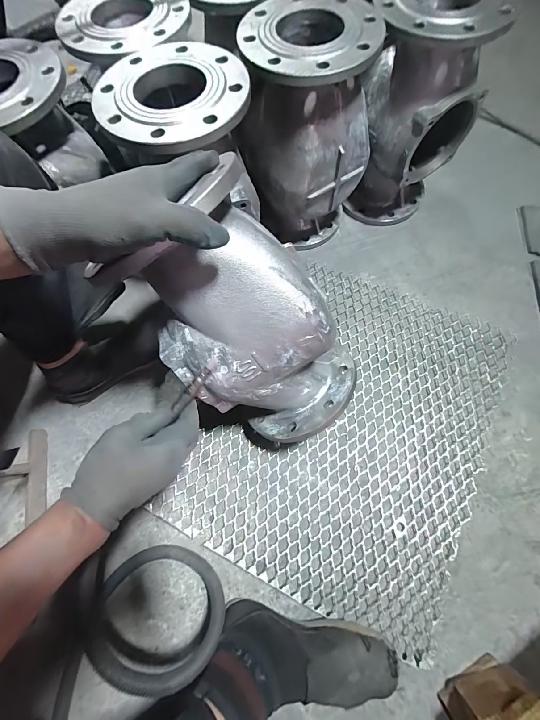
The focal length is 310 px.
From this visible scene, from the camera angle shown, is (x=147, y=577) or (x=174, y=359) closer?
(x=174, y=359)

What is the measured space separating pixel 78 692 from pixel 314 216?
937 millimetres

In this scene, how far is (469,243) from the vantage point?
0.76m

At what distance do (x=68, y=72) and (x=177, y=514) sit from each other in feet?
3.12

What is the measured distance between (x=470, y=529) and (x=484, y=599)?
10.0cm

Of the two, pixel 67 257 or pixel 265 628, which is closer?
pixel 67 257

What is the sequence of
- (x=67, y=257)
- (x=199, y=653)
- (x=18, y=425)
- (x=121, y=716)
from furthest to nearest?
(x=18, y=425) > (x=121, y=716) > (x=199, y=653) > (x=67, y=257)

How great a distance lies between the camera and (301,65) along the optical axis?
423 millimetres

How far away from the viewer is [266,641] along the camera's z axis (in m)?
0.46

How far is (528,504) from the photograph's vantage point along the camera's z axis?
575 millimetres

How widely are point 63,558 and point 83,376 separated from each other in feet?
1.20

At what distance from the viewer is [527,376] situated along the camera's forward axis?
636mm

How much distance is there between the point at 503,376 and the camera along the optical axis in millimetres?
633

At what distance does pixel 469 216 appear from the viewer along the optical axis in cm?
78.7

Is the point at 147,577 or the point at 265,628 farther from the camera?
the point at 147,577

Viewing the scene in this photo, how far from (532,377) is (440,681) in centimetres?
54.0

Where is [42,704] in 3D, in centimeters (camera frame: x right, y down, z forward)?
(-34.4, 51.7, 48.1)

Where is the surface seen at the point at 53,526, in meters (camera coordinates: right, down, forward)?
(-0.193, 0.147, 0.278)

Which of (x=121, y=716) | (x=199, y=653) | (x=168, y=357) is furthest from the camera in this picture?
(x=121, y=716)

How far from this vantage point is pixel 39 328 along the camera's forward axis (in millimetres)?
423

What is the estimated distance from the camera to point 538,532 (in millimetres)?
561

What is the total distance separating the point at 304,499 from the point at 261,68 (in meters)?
0.68

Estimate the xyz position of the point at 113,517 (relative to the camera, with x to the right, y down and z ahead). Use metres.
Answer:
(-0.155, 0.154, 0.309)
